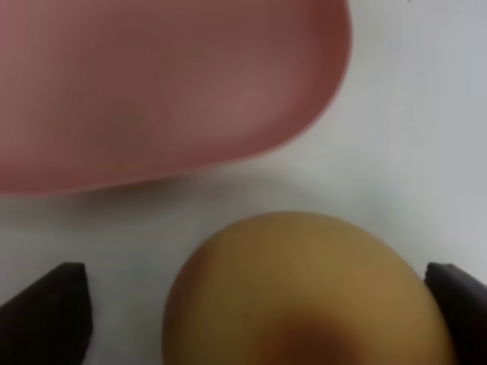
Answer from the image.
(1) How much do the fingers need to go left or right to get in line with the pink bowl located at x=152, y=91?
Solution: left: 31 mm
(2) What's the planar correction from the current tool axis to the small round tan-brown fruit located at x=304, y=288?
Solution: right: 7 mm; up: 24 mm
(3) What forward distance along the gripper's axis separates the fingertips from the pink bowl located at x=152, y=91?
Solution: 37 mm
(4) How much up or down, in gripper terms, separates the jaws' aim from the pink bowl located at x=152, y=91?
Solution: up: 48 mm
